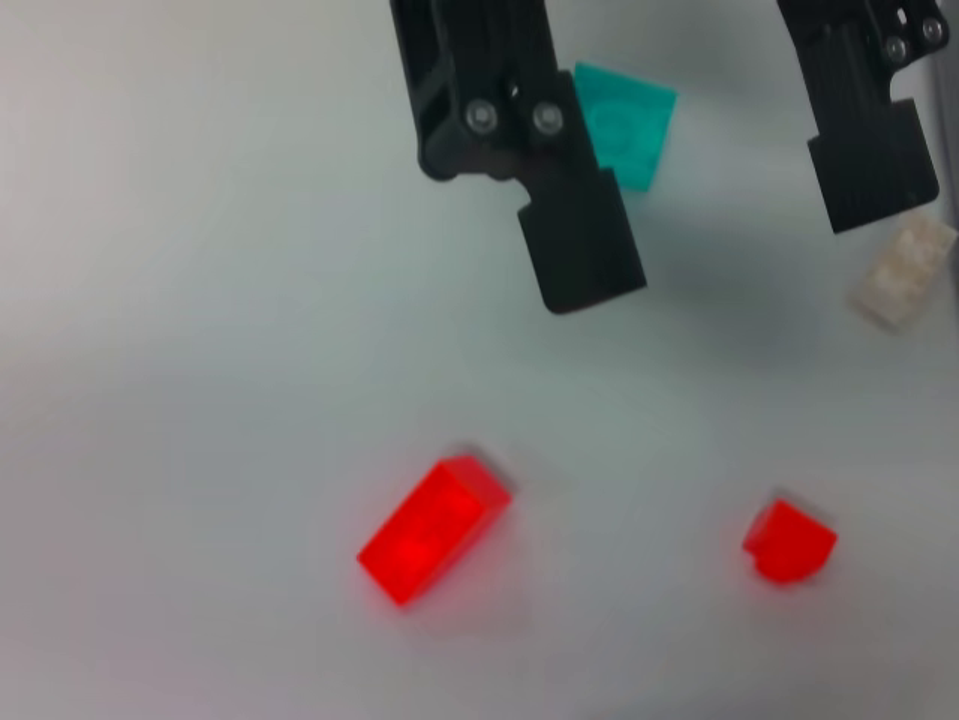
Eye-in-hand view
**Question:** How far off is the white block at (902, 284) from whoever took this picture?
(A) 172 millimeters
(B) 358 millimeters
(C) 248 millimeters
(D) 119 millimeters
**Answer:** C

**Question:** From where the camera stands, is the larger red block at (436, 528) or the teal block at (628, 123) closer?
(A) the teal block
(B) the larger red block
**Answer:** B

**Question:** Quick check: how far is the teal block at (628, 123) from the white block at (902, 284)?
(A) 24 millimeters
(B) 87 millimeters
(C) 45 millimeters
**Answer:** B

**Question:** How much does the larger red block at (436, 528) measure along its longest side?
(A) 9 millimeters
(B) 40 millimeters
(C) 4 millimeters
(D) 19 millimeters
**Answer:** B

